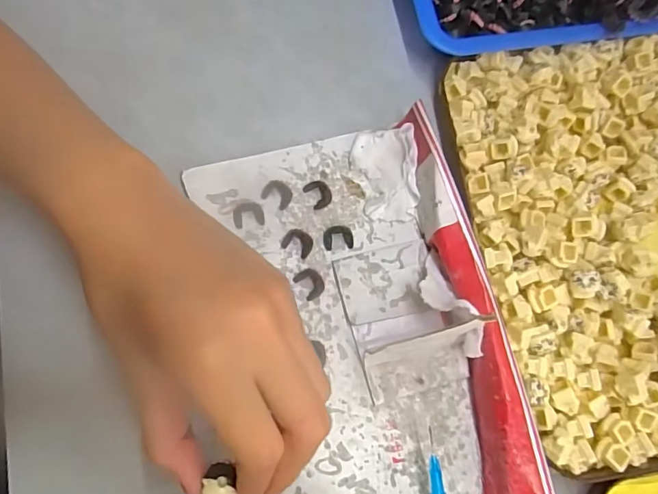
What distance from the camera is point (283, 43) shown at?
0.944 ft

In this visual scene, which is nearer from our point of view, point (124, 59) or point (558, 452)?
point (558, 452)

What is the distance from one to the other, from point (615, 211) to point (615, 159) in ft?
0.099

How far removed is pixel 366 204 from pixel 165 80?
0.454 ft

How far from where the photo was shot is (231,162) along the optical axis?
259 millimetres

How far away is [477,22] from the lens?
273 mm

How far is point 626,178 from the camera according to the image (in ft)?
0.874

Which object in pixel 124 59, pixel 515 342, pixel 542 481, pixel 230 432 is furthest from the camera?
pixel 124 59

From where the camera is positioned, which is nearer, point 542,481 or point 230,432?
point 230,432

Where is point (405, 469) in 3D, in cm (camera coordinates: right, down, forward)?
(3.8, 10.9, 23.0)

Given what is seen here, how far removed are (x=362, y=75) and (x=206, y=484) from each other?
9.14 inches

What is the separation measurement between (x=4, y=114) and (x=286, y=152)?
13.1 cm

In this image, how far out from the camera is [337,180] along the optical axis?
0.264 metres

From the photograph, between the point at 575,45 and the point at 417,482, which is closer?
the point at 417,482

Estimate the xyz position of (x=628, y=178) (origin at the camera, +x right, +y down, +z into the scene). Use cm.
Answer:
(17.0, -3.9, 26.6)

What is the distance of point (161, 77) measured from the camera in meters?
0.275

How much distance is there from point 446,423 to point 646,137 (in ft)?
0.637

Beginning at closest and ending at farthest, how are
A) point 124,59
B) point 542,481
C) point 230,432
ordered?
point 230,432
point 542,481
point 124,59

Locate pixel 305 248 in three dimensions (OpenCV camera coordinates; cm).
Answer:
(-1.3, 0.1, 25.2)

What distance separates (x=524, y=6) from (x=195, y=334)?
273 mm

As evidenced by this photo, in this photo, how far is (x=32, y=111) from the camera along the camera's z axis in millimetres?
201

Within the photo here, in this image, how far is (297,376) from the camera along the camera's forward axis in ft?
0.545

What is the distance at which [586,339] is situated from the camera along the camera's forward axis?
0.242 meters
